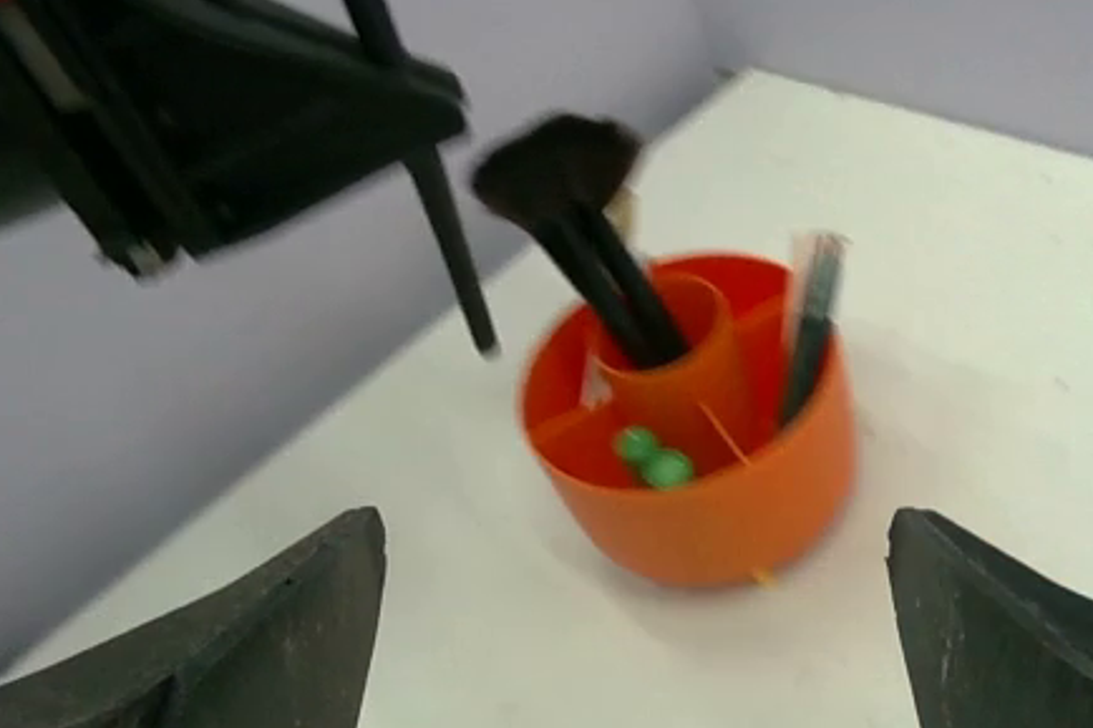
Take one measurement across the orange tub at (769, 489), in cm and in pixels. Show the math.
Actual span ≈ 13.5 cm
Opposite edges: (564, 500), (840, 348)
Span in the image = √((840 − 564)² + (500 − 348)²) = 315 px
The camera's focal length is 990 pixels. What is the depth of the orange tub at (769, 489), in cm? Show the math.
Distance from the camera = focal length × actual span ÷ span in the image = 990 × 13.5 ÷ 315 = 42.4 cm
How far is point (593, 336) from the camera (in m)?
0.447
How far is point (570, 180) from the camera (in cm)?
41.5
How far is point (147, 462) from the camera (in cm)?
63.3
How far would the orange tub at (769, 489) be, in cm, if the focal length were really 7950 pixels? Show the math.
Distance from the camera = focal length × actual span ÷ span in the image = 7950 × 13.5 ÷ 315 = 340.7 cm
